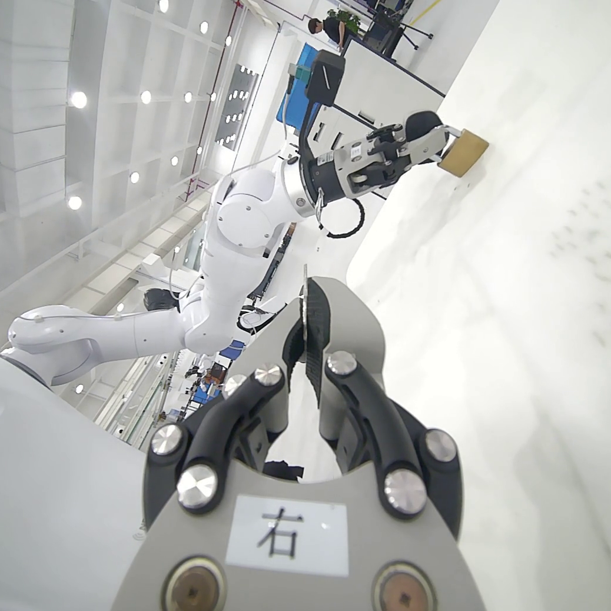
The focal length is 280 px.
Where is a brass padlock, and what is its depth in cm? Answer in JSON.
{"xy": [465, 152], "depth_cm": 29.8}
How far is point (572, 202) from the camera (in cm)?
17.8
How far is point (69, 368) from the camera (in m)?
0.51
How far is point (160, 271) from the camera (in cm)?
506.5
